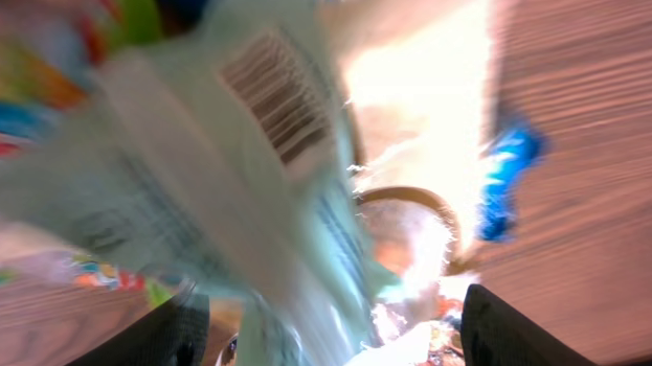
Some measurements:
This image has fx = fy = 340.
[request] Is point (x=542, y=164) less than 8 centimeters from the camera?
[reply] Nope.
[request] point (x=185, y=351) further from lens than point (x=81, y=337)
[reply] Nope.
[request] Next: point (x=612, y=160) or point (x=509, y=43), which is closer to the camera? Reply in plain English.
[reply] Point (x=509, y=43) is the nearer one.
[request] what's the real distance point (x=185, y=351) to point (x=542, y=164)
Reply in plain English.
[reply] It comes to 18.2 centimeters.
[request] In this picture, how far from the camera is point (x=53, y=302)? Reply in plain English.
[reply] The depth is 19.5 centimeters.
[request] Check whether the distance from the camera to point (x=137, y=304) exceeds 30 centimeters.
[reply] Nope.
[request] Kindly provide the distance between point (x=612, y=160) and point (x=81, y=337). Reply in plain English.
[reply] Somewhere around 32.8 centimeters.
